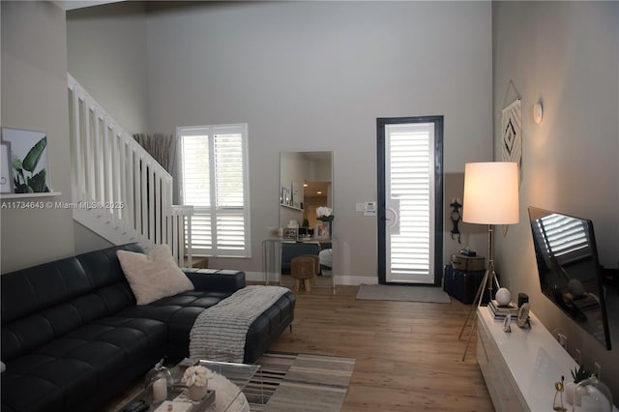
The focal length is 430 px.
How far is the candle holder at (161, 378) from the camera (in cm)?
211.1
